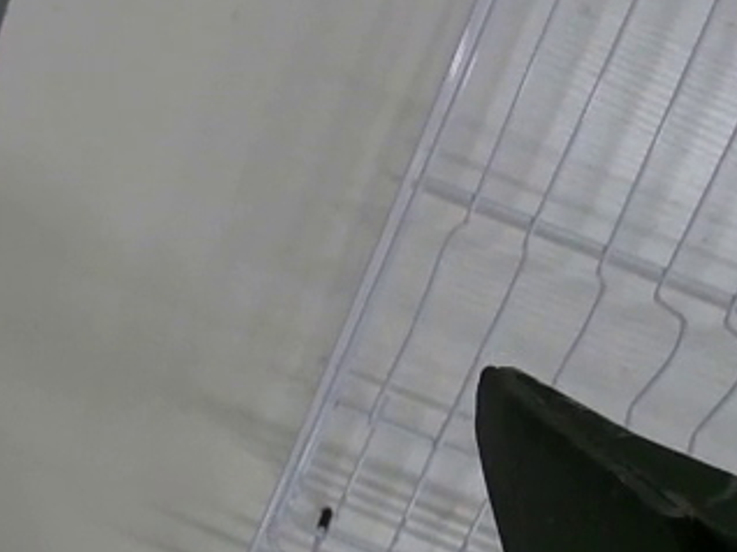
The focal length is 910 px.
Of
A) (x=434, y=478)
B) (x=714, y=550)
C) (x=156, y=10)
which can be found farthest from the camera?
(x=434, y=478)

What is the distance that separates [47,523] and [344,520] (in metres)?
0.150

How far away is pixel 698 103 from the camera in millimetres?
425

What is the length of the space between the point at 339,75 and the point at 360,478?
19.2 centimetres

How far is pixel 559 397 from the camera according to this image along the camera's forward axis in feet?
0.420

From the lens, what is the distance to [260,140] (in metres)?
0.420

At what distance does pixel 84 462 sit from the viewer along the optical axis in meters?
0.438

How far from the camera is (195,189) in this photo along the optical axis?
16.61 inches

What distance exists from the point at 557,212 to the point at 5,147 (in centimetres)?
26.0

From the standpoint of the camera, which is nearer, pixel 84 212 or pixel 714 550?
pixel 714 550

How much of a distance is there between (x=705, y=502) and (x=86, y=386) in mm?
382

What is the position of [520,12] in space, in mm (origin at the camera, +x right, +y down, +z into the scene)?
(66, -116, 416)

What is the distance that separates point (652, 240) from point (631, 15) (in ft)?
0.328

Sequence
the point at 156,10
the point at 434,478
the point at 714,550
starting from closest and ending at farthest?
the point at 714,550, the point at 156,10, the point at 434,478

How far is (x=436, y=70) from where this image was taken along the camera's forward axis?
1.374 feet

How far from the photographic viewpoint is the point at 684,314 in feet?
1.434

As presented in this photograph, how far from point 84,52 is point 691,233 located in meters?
0.290

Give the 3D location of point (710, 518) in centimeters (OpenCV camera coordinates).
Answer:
(3.1, 2.2, 8.8)

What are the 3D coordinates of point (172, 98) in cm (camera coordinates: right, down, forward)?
(-9.1, -8.3, 41.5)

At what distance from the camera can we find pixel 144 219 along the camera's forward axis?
423mm

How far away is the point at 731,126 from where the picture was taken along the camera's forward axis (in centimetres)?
42.7

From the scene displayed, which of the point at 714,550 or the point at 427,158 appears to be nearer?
the point at 714,550
